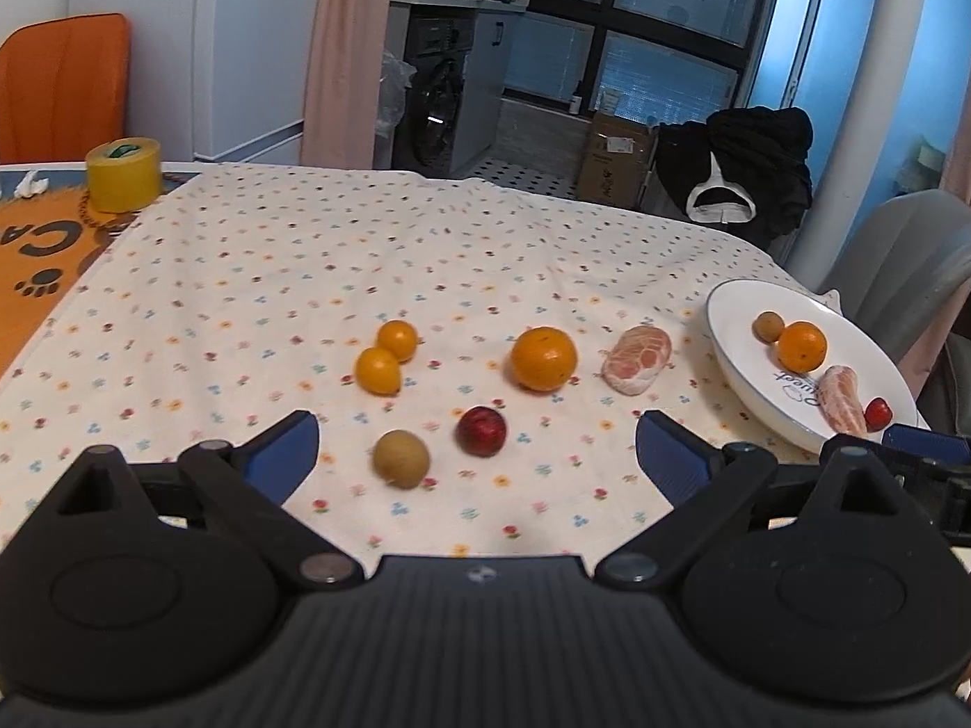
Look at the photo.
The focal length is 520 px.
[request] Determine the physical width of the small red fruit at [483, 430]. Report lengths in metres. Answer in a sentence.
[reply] The estimated width of the small red fruit at [483, 430] is 0.026 m.
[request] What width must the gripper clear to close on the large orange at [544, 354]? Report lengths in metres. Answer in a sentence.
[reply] The real-world width of the large orange at [544, 354] is close to 0.040 m.
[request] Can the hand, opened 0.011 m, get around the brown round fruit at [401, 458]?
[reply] no
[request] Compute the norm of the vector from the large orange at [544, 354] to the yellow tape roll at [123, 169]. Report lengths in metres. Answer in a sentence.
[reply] The large orange at [544, 354] and the yellow tape roll at [123, 169] are 0.403 m apart.
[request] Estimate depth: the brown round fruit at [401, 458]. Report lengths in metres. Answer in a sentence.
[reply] Along the camera's viewing axis, the brown round fruit at [401, 458] is 0.229 m out.
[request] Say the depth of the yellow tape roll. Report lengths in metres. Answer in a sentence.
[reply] The scene depth at the yellow tape roll is 0.384 m.
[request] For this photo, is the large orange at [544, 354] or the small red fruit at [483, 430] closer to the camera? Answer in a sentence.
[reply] Between the large orange at [544, 354] and the small red fruit at [483, 430], the one that comes first in depth is the small red fruit.
